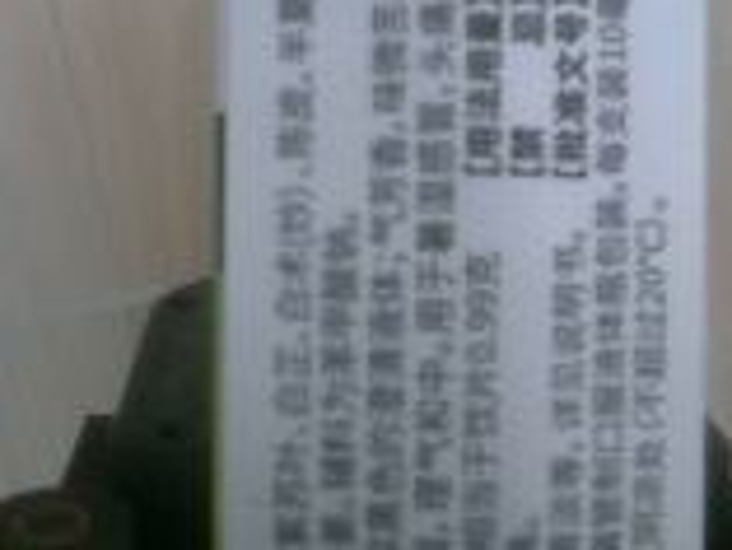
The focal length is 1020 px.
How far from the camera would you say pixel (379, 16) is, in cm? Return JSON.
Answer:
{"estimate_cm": 6.7}
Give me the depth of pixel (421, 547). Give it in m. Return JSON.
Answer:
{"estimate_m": 0.068}
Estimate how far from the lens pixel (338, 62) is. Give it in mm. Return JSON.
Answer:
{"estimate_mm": 67}
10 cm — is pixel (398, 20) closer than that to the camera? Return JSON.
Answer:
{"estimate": true}
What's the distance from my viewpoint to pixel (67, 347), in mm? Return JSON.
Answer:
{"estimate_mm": 220}
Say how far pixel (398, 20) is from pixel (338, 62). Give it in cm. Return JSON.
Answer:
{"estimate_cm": 0.5}
